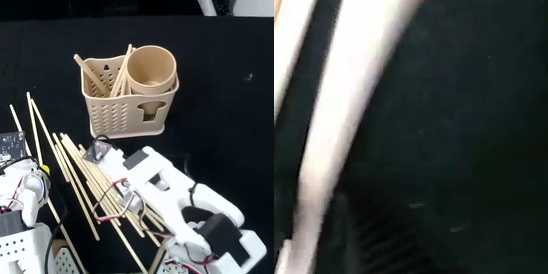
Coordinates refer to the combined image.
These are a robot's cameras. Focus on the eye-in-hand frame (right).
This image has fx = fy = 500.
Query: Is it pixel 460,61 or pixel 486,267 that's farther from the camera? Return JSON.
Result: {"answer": "pixel 486,267"}
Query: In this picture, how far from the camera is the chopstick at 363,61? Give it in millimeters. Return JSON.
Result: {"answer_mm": 103}
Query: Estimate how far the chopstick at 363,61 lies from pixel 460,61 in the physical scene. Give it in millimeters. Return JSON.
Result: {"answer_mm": 20}
